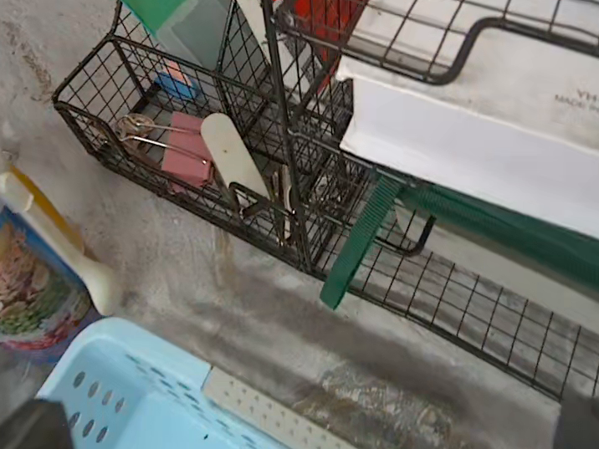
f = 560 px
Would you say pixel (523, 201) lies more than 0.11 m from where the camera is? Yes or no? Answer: Yes
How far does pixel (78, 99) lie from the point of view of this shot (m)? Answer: 0.464 m
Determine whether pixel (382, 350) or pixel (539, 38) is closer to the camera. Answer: Pixel (539, 38)
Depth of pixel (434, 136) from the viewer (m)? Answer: 0.205 m
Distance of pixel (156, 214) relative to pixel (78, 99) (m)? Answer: 0.133 m
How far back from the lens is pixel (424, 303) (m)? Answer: 0.359 m
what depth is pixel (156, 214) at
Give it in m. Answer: 0.411 m
